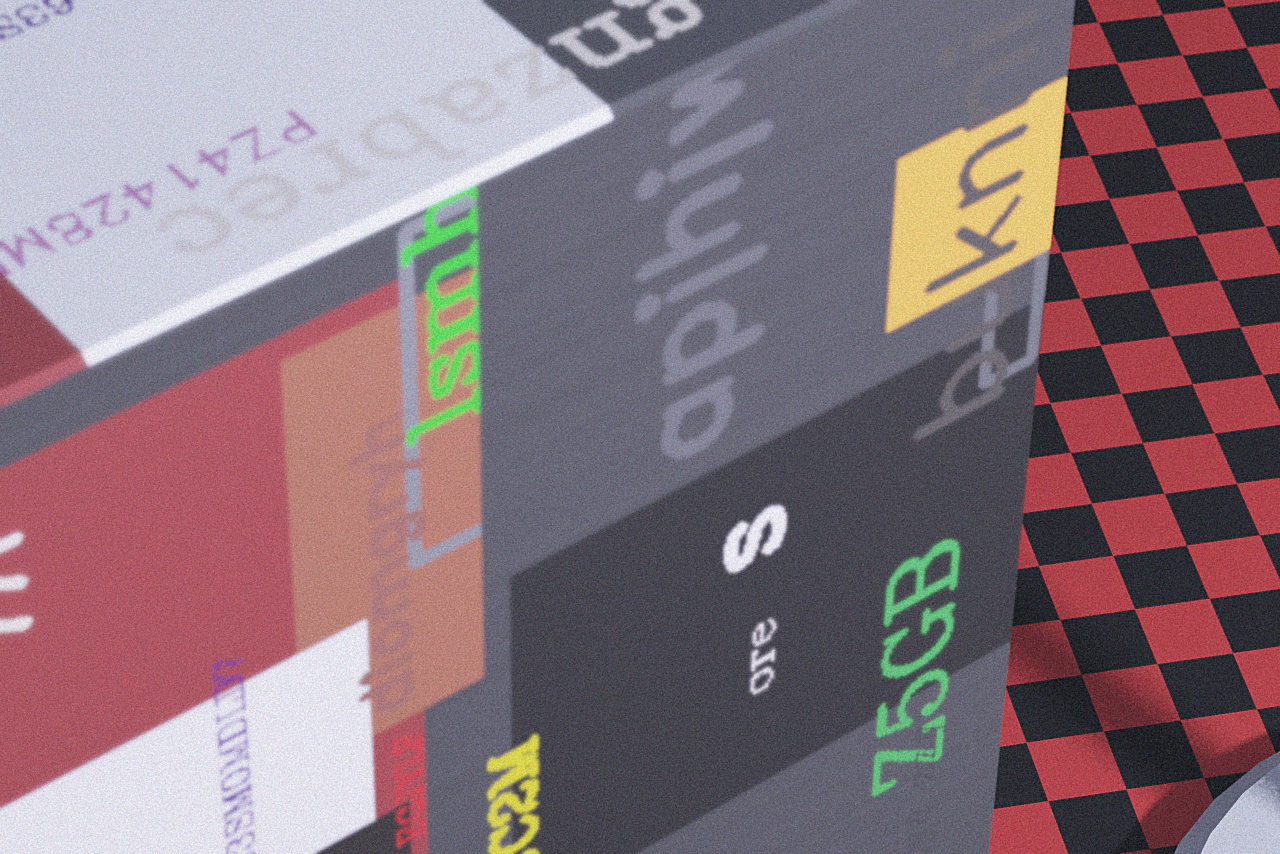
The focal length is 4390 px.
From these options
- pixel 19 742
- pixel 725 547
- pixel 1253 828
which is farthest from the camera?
pixel 1253 828

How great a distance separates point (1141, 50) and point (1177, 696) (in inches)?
7.20

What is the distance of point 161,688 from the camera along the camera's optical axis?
34.9cm

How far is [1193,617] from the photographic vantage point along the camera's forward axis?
0.78 m

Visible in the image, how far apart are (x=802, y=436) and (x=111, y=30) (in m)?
0.07

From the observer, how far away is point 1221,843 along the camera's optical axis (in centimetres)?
71.4

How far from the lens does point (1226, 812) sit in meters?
0.72

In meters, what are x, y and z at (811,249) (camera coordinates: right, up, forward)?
(0.014, 0.015, 0.370)

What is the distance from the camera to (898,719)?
0.42 metres

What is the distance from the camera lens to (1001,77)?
1.226ft

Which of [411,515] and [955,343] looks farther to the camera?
[955,343]

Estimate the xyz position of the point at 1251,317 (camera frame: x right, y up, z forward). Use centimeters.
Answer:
(11.7, 2.1, 83.7)

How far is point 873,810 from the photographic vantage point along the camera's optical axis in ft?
1.41

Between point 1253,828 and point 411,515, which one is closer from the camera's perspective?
point 411,515

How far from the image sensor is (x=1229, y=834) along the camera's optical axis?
0.72 meters

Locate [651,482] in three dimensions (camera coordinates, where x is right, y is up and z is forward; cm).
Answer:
(0.1, -0.5, 37.5)

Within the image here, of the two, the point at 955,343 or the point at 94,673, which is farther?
the point at 955,343

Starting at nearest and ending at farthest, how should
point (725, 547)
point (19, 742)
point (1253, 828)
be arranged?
1. point (19, 742)
2. point (725, 547)
3. point (1253, 828)

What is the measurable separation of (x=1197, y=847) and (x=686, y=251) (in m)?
0.38

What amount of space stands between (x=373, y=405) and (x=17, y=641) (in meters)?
0.03

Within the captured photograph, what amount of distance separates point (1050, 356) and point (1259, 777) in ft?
0.42

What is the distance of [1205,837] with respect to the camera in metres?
0.72
